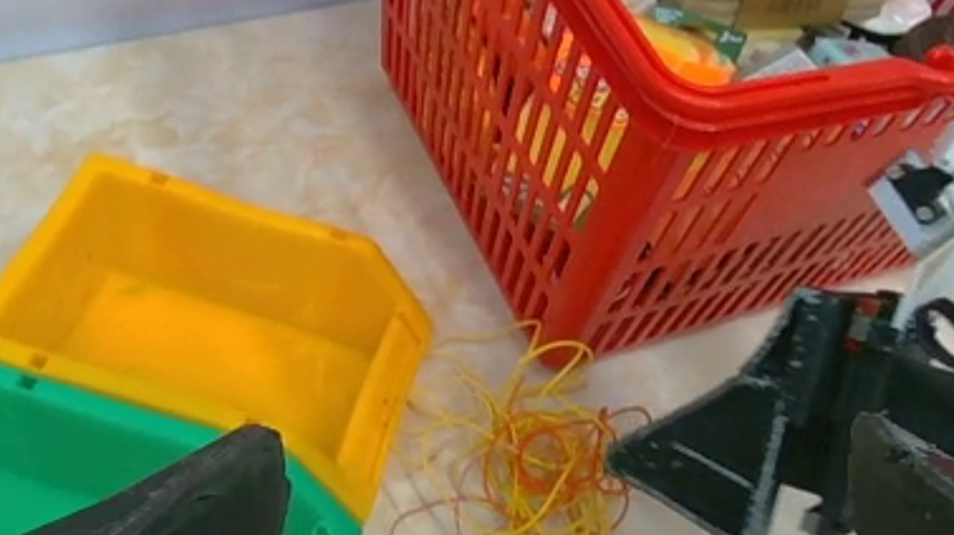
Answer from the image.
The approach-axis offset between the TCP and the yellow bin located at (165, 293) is 25.8cm.
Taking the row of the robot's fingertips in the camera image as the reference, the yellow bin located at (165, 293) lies above it.
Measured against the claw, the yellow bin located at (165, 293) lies left.
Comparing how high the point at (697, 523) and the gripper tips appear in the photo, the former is lower.
